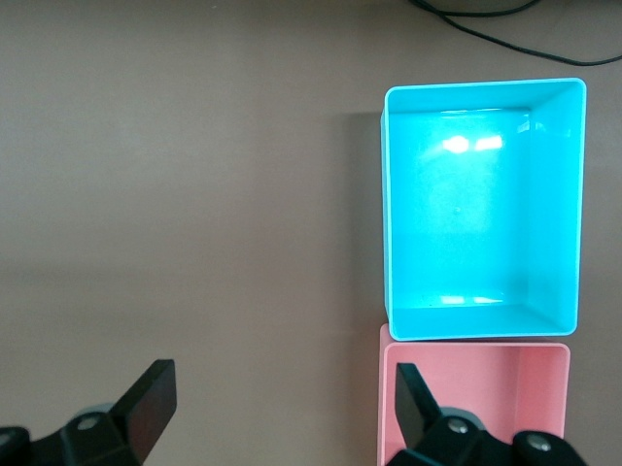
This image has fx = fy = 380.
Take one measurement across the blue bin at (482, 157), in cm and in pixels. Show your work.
Real size ≈ 32.1 cm
Opposite edges: (482, 82), (488, 336)
Apparent size = √((488 − 482)² + (336 − 82)²) = 254 px
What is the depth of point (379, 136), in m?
0.56
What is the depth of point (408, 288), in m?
0.58
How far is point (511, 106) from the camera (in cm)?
53.8
